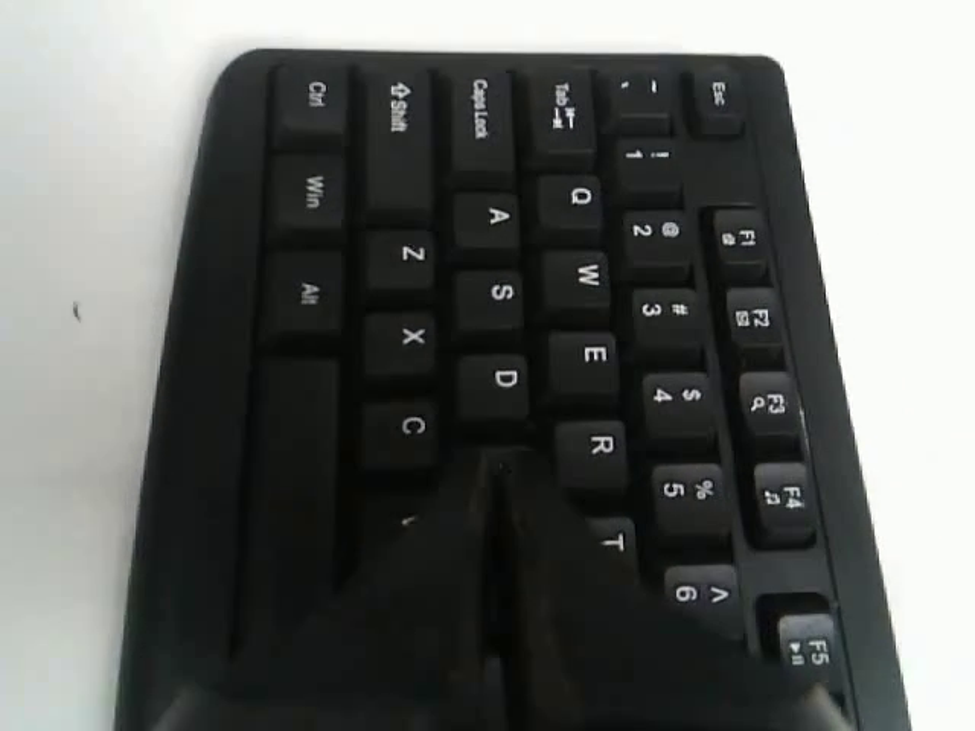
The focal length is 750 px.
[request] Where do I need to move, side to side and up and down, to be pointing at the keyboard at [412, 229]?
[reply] Left 1.7 cm, up 3.8 cm.
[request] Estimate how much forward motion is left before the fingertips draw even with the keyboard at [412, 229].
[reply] 6.1 cm.
